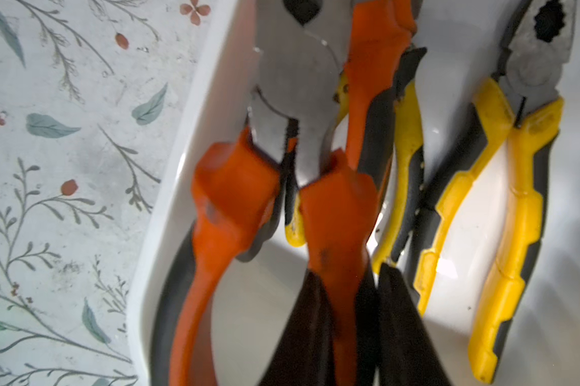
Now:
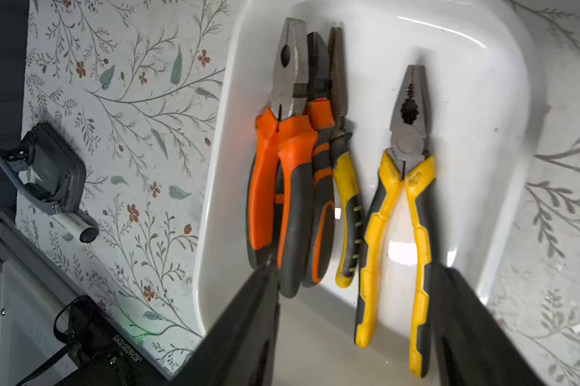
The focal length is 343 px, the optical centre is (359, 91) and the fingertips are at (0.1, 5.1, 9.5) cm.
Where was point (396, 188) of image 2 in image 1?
[504, 137]
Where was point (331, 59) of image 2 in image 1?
out of view
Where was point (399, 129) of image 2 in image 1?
[527, 48]
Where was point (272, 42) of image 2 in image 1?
out of view
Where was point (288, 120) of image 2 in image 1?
[367, 7]
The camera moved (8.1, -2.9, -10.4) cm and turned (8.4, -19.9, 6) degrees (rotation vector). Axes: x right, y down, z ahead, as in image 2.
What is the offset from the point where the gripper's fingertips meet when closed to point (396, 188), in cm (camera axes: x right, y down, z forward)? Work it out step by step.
Match in image 1: (504, 137)
Lens distortion: small
Without the rotation = (504, 137) rotated by (-8.4, 19.9, -6) degrees = (695, 182)
Shift in x = 695 - 396 = 299 px
Pixels from centre = 695 - 359 = 336 px
Depth = (focal length × move right - pixels from centre × move ahead) / shift = (343 × 8.1 - 336 × (-10.4)) / 299 = (2778.3 - (-3494.4)) / 299 = 6272.7 / 299 = 21.0 cm
Right of the camera ≈ 2.3 cm
Down from the camera ≈ 5.6 cm
From the fingertips = (right, down, depth) - fingertips = (2.3, 5.6, 21.0) - (0.1, 5.1, 9.5) = (2.2, 0.5, 11.5) cm
Would closing now pinch that exact spot? no
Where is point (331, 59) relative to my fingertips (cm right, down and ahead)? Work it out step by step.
Match in image 1: out of view, so can't triangulate
Depth ≈ 23.2 cm
Right of the camera ≈ -1.9 cm
Down from the camera ≈ -2.0 cm
From the fingertips = (right, down, depth) - fingertips = (-1.9, -2.0, 23.2) - (0.1, 5.1, 9.5) = (-2.0, -7.1, 13.7) cm
Would closing now pinch that exact spot? no
